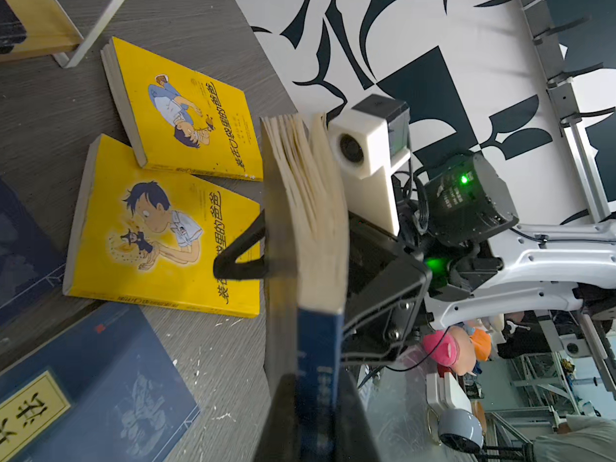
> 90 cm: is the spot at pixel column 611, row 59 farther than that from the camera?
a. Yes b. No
b
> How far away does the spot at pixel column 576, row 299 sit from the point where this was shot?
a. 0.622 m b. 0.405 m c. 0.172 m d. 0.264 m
b
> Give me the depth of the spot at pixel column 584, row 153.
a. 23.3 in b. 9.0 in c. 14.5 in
a
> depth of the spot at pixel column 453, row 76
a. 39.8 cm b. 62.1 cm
b
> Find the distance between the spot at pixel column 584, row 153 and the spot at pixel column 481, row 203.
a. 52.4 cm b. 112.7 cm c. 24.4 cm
a
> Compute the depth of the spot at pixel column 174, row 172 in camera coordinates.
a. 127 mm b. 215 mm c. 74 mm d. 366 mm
d
